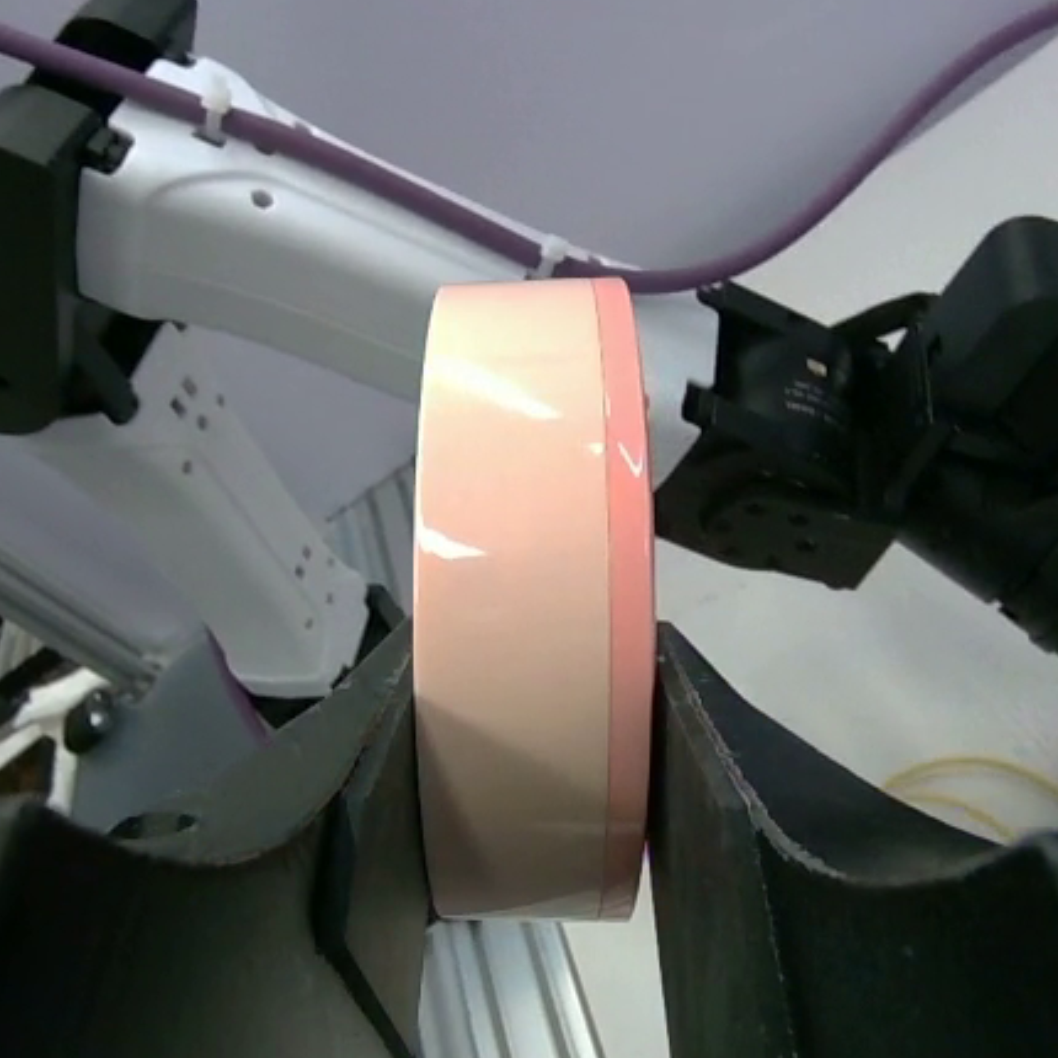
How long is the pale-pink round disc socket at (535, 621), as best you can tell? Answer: 8.0 centimeters
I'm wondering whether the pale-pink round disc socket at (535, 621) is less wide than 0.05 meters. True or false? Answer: True
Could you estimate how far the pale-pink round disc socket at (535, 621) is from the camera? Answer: 10.7 centimeters
